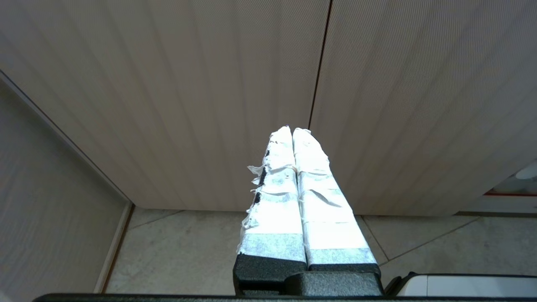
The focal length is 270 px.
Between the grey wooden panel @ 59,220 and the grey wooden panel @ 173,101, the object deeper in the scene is the grey wooden panel @ 59,220.
